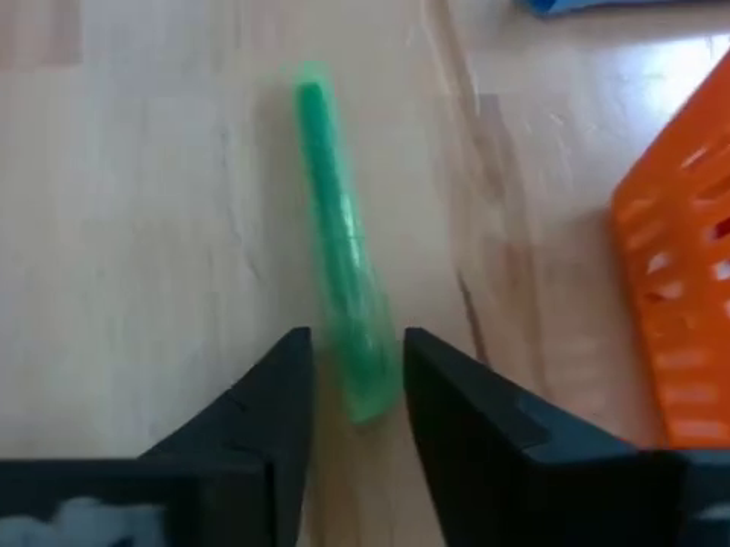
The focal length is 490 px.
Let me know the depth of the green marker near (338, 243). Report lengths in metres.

0.118

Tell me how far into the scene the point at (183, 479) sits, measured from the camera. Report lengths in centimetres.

3.3

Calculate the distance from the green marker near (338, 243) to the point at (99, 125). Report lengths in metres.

0.066

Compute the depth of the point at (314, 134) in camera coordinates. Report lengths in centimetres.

12.4

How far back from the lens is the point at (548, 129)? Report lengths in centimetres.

14.0

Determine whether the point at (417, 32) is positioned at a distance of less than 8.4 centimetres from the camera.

no

